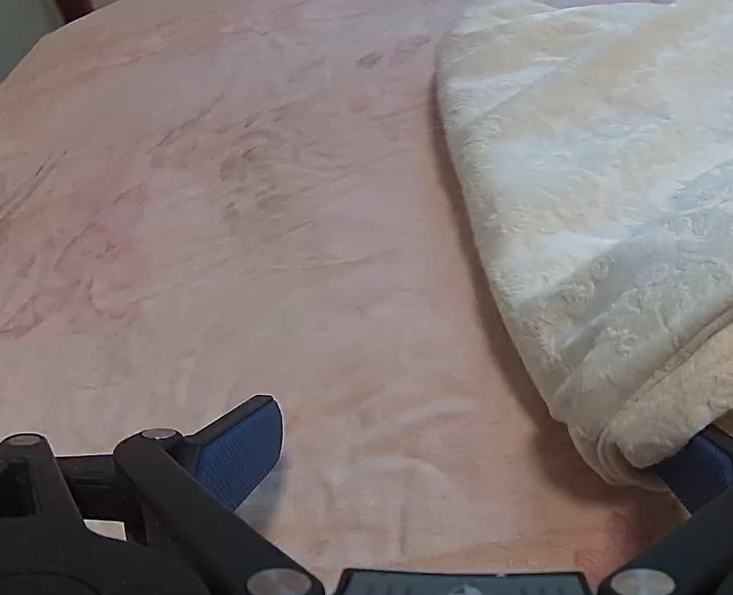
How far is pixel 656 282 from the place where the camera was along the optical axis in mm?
131

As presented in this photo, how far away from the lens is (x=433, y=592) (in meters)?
0.064

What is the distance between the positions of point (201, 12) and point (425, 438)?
0.507m

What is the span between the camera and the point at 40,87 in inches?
20.43

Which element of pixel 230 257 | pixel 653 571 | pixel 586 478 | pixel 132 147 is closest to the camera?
pixel 653 571

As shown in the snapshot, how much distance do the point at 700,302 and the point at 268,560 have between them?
103 mm

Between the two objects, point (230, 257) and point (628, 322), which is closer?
point (628, 322)

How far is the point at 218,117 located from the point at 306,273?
0.171 m

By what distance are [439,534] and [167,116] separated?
331 millimetres

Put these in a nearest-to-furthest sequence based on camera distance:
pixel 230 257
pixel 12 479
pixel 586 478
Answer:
pixel 12 479
pixel 586 478
pixel 230 257

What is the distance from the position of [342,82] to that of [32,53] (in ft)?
1.706

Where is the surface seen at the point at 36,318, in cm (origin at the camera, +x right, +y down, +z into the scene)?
(-16.3, 1.2, 27.4)

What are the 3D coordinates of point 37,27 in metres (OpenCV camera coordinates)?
(-0.834, -0.631, 1.261)

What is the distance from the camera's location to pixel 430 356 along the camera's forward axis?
20.0 centimetres

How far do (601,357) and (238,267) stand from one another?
0.167m

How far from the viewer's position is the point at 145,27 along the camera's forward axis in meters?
0.555

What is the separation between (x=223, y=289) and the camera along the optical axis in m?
0.252

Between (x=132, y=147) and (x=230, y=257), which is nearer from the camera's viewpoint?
(x=230, y=257)

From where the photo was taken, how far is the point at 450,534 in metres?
0.154

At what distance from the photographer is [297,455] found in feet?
0.621

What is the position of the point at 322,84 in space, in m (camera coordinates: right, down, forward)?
(-0.029, -0.127, 0.359)

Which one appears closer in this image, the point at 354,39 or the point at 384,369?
the point at 384,369

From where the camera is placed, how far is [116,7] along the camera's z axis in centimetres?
65.7
